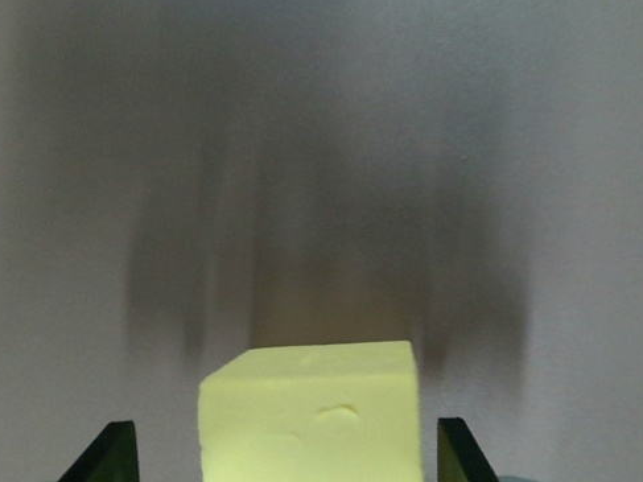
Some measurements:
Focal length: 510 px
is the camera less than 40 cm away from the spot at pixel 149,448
yes
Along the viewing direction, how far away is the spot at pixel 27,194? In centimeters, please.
21.5 cm
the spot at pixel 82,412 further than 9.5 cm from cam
yes
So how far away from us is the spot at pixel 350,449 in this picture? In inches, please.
5.4 in
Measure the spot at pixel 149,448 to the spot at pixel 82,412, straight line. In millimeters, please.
32 mm
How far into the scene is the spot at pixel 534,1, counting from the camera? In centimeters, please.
19.3 cm
